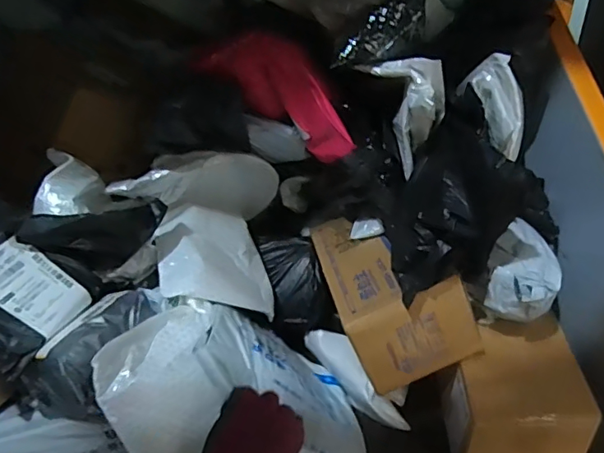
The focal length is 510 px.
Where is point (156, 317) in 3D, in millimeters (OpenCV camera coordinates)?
(-165, 106, 606)

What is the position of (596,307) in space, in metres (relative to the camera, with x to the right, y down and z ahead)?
(0.419, 0.116, 0.689)

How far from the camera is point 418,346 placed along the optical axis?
2.114 feet

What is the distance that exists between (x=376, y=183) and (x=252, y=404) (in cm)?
32.1

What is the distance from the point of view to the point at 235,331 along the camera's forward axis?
63.8cm

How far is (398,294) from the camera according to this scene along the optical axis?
2.041 ft

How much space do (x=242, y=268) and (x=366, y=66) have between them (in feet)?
1.15

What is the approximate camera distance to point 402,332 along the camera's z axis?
633 millimetres

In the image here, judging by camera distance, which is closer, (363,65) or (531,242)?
(363,65)

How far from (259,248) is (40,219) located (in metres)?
0.33

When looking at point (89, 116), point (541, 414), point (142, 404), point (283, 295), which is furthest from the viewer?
point (283, 295)

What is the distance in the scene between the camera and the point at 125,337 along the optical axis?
21.13 inches

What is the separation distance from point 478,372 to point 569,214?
10.67 inches

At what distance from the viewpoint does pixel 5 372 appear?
526 millimetres

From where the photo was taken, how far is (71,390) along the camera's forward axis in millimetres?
518

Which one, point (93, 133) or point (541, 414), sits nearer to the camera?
point (541, 414)

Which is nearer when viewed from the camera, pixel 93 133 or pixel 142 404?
pixel 142 404

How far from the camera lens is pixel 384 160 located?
0.64m

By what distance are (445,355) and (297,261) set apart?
27.4cm

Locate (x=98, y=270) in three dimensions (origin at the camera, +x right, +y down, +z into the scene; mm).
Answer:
(-249, 54, 658)

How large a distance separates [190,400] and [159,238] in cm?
26.5

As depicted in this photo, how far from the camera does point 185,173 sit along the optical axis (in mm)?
727

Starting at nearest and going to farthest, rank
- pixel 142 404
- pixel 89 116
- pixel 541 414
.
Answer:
pixel 142 404, pixel 541 414, pixel 89 116
